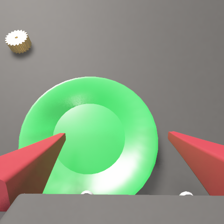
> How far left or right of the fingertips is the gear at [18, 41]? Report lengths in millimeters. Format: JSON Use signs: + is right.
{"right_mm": -156}
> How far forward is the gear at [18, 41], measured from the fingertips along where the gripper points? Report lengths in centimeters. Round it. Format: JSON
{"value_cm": 13}
